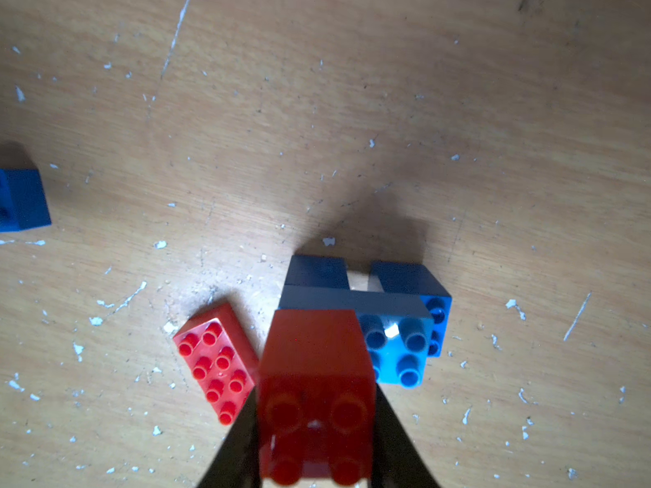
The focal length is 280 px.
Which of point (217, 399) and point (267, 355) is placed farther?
point (217, 399)

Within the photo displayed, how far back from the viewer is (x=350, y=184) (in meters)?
0.158

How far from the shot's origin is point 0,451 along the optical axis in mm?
192

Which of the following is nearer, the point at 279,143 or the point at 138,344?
the point at 279,143

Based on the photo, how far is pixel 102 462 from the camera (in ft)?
0.643

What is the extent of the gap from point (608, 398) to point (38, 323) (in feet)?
1.235

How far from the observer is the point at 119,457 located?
195mm

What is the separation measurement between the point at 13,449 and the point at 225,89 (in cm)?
28.8

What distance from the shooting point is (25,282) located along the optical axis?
0.165 meters

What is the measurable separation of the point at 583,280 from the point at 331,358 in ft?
0.593

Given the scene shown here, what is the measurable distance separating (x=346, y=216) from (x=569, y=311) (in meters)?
0.146

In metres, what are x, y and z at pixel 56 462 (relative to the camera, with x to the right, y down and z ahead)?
(-0.202, 0.152, 0.195)

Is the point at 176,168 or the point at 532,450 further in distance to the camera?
the point at 532,450

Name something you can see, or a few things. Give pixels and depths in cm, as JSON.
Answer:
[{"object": "small red brick", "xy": [314, 372], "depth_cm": 6.9}, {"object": "light blue brick", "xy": [398, 353], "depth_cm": 11.5}, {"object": "desk", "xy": [462, 123], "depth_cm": 15.3}]

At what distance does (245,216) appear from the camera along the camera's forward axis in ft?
0.525

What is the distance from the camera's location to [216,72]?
0.143 m

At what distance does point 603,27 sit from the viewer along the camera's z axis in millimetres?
146

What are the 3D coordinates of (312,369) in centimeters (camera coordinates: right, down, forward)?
(-0.4, 2.9, 7.0)
